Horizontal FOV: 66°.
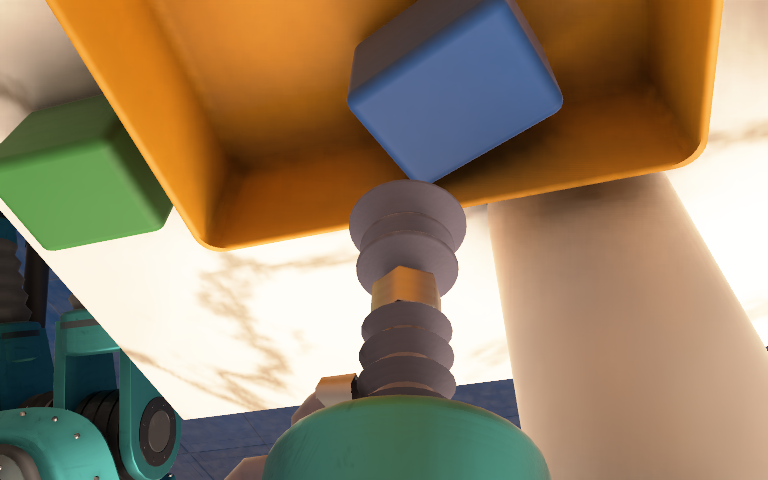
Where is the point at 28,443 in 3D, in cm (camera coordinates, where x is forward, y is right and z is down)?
(61.6, -37.4, 21.4)

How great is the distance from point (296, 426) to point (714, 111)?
204mm

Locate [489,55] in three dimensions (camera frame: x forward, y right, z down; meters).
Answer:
(0.156, 0.028, -0.049)

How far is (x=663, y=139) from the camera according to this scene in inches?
7.03

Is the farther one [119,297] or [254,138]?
[119,297]

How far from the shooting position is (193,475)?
2.235 m

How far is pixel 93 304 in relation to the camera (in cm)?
29.3

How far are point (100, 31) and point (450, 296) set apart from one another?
0.603ft

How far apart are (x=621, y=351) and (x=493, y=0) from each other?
0.306 feet

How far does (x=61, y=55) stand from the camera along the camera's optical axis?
0.206 m

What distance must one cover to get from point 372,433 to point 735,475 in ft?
0.295

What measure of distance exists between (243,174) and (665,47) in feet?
0.500

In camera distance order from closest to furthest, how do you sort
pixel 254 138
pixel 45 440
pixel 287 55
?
1. pixel 287 55
2. pixel 254 138
3. pixel 45 440

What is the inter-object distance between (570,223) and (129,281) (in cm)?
20.7

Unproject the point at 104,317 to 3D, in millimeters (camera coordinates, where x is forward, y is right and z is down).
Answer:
(299, -143, 40)

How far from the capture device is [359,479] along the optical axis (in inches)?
2.49

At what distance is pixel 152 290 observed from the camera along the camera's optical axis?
0.285 meters

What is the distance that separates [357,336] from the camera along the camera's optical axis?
0.303 m

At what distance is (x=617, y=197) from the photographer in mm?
184

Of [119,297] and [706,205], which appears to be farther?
[119,297]

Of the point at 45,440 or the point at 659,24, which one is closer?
the point at 659,24

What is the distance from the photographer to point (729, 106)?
21.2 cm

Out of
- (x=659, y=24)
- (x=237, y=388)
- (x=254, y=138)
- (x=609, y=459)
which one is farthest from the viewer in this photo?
(x=237, y=388)
